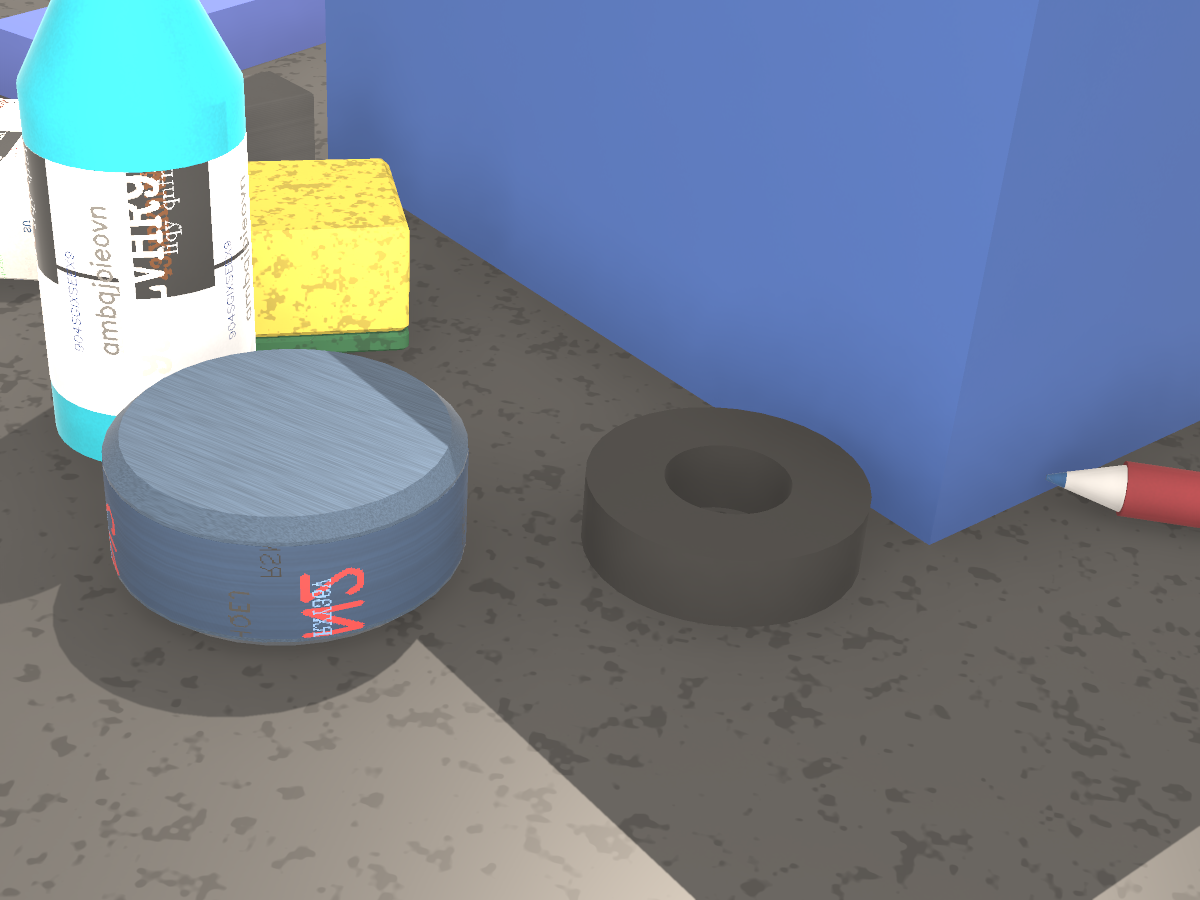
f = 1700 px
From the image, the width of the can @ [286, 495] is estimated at 8.1 centimeters.
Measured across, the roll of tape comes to 6.8 centimeters.
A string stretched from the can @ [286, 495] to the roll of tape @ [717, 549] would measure 10.0 centimeters.
